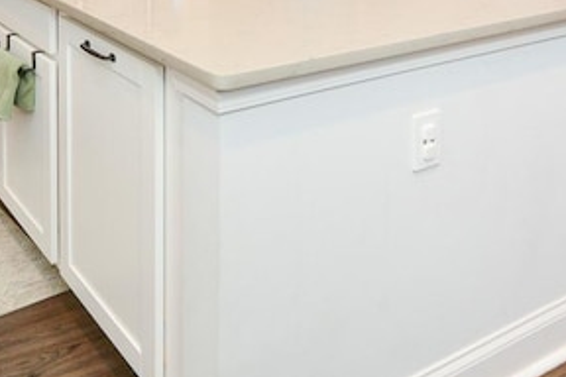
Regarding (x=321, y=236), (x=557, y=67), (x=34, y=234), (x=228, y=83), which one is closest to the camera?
(x=228, y=83)

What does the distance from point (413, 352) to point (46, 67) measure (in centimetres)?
110

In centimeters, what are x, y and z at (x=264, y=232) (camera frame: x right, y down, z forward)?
(-3, 8, 164)

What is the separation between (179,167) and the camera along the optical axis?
168cm

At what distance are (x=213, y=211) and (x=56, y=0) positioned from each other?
0.79m

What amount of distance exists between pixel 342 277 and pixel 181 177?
374 mm

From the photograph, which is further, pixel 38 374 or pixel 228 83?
pixel 38 374

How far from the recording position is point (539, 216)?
2232mm

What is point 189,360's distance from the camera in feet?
5.69

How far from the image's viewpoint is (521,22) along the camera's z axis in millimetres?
1961

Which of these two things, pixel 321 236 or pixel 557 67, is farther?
pixel 557 67

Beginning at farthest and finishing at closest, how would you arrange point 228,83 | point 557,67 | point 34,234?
point 34,234 > point 557,67 > point 228,83

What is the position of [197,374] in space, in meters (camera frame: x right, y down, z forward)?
(-0.16, 0.34, 1.71)

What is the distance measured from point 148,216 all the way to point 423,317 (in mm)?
629

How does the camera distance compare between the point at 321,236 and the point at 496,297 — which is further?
the point at 496,297

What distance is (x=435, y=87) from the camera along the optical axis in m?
1.87

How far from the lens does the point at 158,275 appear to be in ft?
5.93

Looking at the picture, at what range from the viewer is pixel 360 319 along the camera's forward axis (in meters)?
1.87

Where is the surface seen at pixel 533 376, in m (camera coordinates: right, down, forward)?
(0.58, 0.44, 2.29)

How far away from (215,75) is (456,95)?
633 mm

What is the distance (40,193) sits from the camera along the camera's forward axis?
2473mm

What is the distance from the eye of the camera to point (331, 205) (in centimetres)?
174

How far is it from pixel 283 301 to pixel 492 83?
657mm
